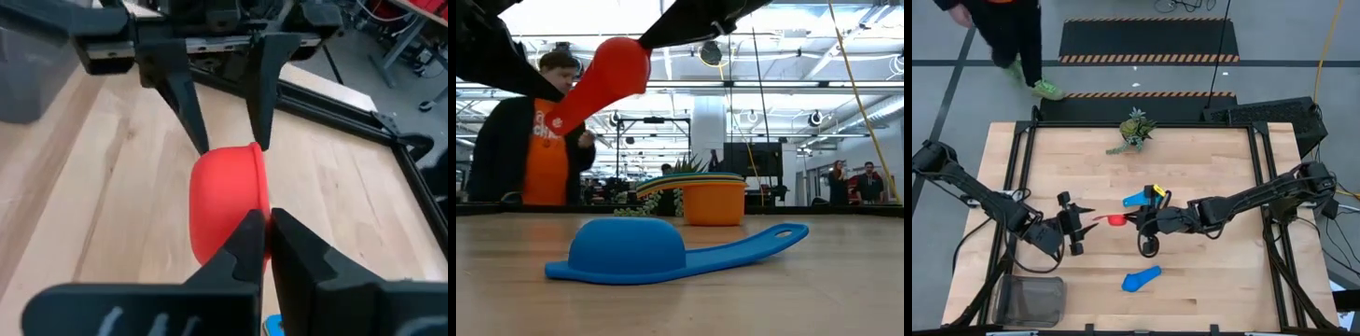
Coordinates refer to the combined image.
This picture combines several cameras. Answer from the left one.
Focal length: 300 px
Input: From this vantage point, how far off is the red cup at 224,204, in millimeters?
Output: 102 mm
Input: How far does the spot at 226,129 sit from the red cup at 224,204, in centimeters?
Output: 34.0 cm
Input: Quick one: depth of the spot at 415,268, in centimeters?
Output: 39.4 cm
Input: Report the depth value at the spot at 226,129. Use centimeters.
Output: 43.5 cm
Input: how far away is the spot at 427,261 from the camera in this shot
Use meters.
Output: 0.411 m
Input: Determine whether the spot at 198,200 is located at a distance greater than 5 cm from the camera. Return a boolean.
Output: True
